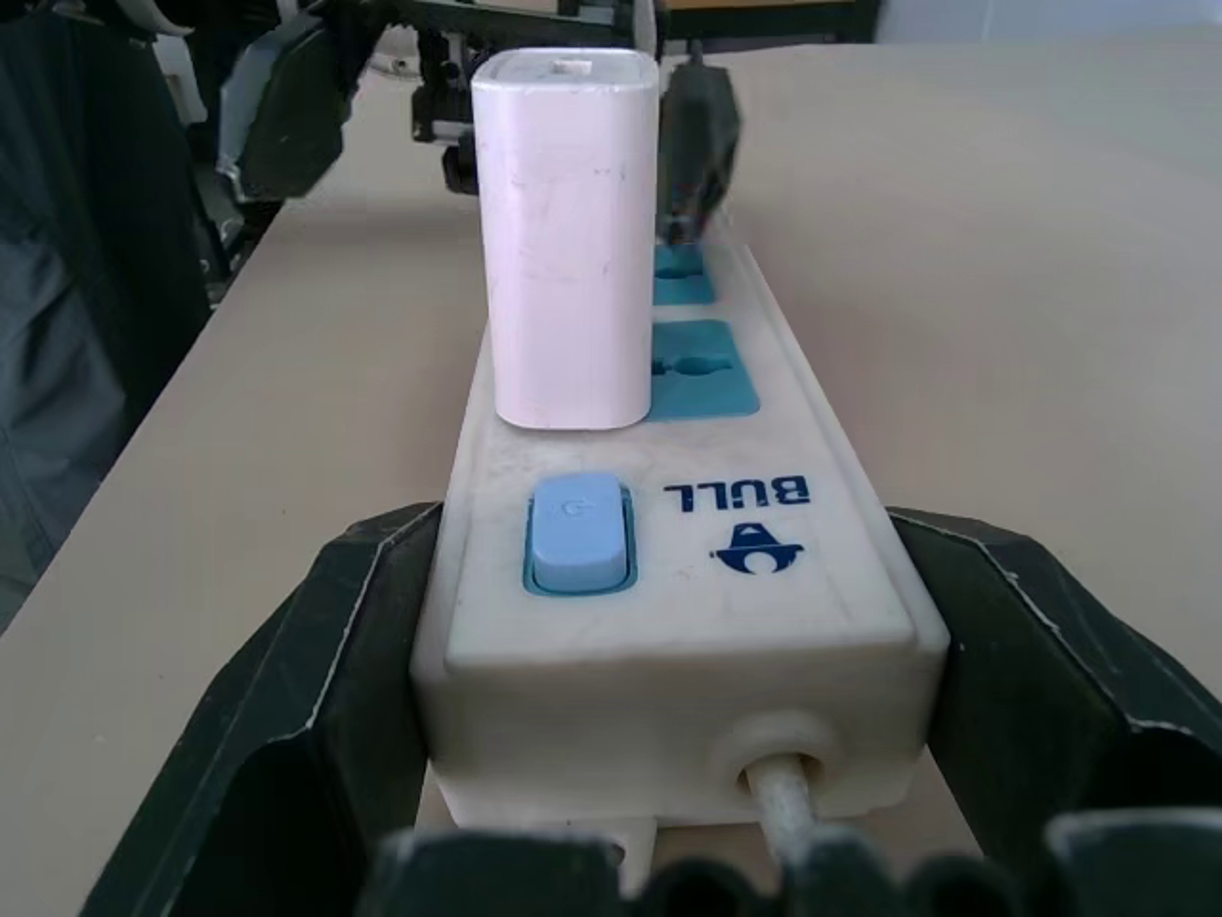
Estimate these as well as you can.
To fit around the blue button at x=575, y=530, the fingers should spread 1 centimeter.
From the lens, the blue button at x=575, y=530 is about 8 centimeters away.
